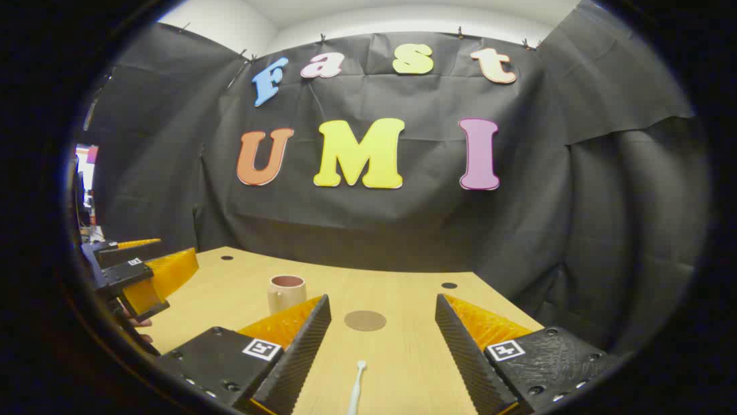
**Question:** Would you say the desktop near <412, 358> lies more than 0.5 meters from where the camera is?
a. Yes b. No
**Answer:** b.

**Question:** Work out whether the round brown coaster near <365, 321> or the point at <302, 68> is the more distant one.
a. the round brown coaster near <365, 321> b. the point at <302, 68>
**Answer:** b.

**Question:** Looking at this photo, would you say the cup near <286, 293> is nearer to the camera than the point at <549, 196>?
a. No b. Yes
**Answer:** b.

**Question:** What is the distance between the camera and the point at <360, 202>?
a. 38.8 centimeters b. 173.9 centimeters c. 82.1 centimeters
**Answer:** c.

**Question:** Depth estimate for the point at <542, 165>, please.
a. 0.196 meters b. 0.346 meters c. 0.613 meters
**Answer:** c.

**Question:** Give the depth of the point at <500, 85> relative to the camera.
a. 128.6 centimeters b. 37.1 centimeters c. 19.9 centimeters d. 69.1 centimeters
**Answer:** d.

